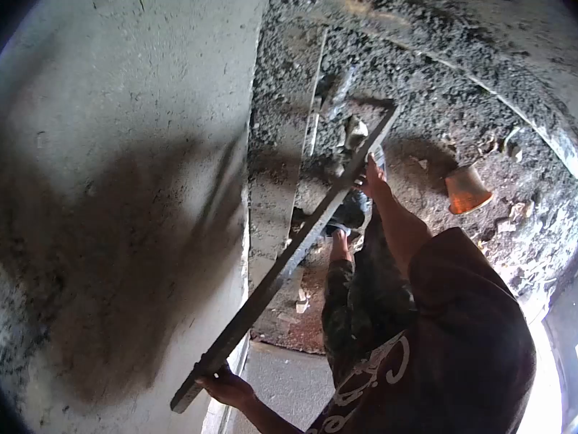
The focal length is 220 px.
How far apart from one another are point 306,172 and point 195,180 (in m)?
0.668

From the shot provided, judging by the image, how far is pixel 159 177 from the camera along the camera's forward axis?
340mm

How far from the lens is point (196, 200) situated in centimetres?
51.0

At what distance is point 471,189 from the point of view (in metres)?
0.720

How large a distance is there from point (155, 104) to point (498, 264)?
205.5 centimetres

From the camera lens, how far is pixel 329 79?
0.753 metres

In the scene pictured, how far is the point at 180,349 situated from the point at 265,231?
2.801ft

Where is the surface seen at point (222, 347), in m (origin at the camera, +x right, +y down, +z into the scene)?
(-0.137, 0.263, 0.382)

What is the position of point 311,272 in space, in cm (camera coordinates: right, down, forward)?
(15.2, 38.3, 149.7)

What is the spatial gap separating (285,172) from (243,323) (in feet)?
2.351

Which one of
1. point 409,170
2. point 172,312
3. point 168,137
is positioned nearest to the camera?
point 168,137

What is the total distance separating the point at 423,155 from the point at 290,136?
630 millimetres

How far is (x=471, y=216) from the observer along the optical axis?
0.976 m

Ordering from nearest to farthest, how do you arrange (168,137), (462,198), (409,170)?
(168,137), (462,198), (409,170)

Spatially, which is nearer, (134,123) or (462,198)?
(134,123)

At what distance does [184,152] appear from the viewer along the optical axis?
1.319 ft

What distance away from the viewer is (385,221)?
1.481 feet

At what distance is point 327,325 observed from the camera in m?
0.618

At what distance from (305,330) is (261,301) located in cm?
172.7

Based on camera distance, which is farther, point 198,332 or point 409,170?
point 409,170

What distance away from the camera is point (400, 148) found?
905mm

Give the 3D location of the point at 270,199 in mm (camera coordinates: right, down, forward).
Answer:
(-94, -90, 1117)

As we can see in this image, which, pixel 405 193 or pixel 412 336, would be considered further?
pixel 405 193
